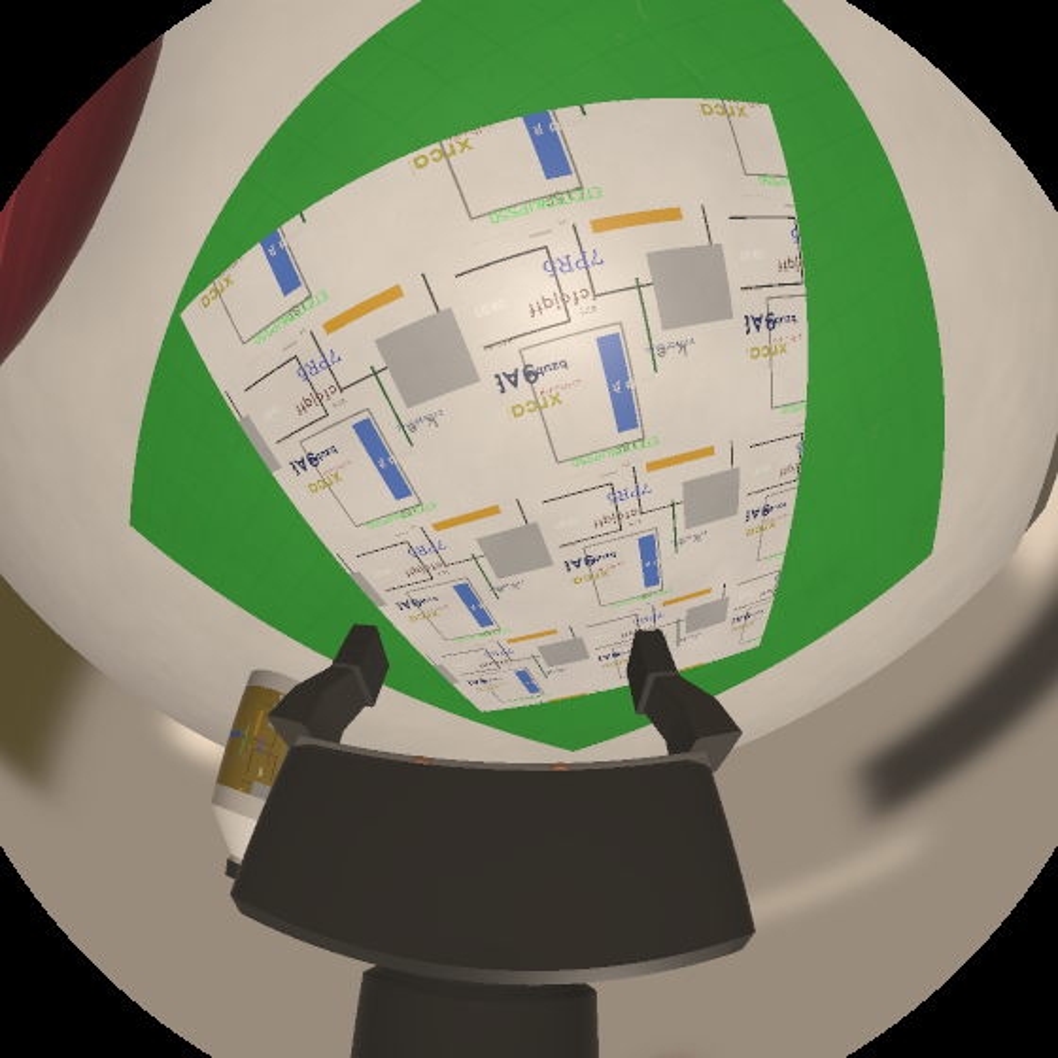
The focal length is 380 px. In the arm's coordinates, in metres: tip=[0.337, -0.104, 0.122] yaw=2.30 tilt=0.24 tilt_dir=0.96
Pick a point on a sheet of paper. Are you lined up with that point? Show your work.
Sheet of paper: pixel (539, 388)
Spot straight below the gripper: (504, 569)
Gap right in the picture ≈ 0.015 m
Gap up in the picture ≈ 0.081 m
Picture right, in the arm's axes = (cos(yaw), sin(yaw)) = (cos(2.30), sin(2.30)) = (-0.666, 0.746)
Picture up, in the arm's axes = (-sin(yaw), cos(yaw)) = (-0.746, -0.666)
Move = gap right × picture right + gap up × picture up = 0.015 × (-0.666, 0.746) + 0.081 × (-0.746, -0.666) = (-0.070, -0.043) m
Goal = tip + move = (0.337, -0.104) + (-0.070, -0.043) = (0.267, -0.147) m
Length of the move = √((-0.070)² + (-0.043)²) = 0.082 m
Lined up (within 0.02 m)? 0.082 ≥ 0.02, so no
